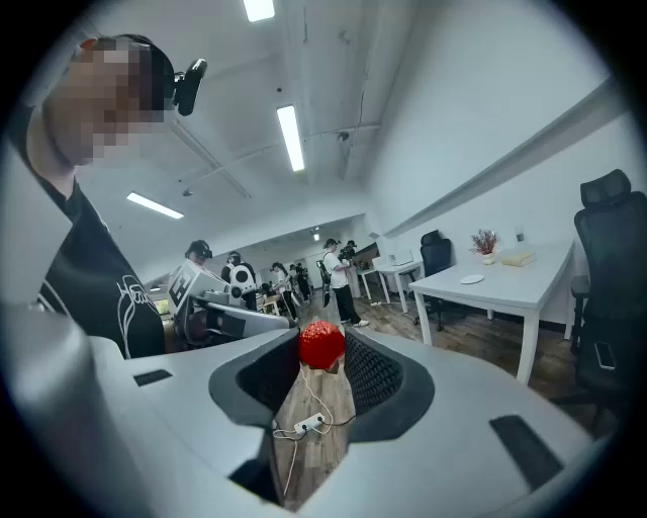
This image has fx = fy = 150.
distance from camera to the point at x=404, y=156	179 cm
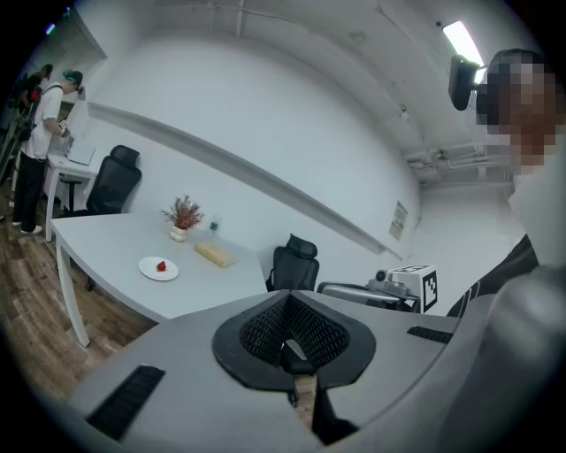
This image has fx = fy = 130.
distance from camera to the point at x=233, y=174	117 cm
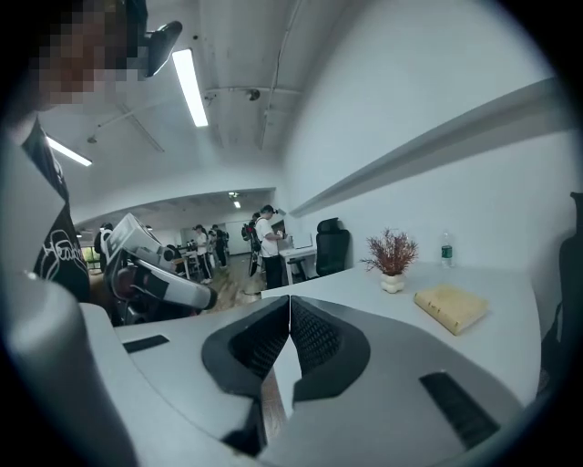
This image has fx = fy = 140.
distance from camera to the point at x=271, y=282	210 cm
